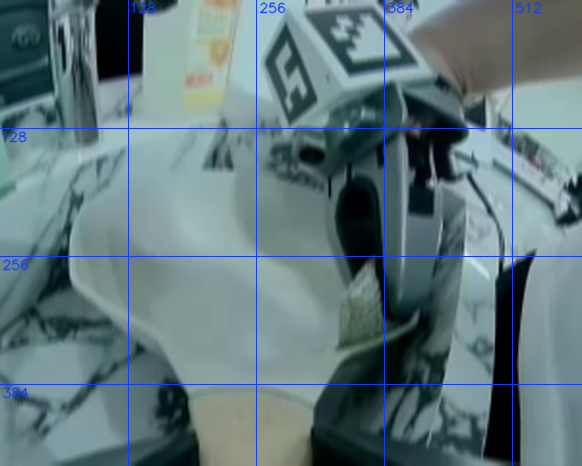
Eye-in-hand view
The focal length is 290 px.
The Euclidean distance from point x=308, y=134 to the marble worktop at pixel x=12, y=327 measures 13.2 inches.
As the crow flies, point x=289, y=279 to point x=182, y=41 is 11.8 inches.
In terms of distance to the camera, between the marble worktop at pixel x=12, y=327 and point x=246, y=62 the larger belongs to point x=246, y=62.
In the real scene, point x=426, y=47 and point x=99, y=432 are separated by 15.4 inches, point to point.
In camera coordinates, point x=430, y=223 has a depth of 6.4 inches.
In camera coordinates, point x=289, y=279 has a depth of 14.1 inches.
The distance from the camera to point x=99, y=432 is 6.8 inches.
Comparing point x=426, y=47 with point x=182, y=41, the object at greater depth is point x=182, y=41.
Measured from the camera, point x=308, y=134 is 7.9 inches away.
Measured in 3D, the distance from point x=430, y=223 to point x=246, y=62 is 20.3 inches.
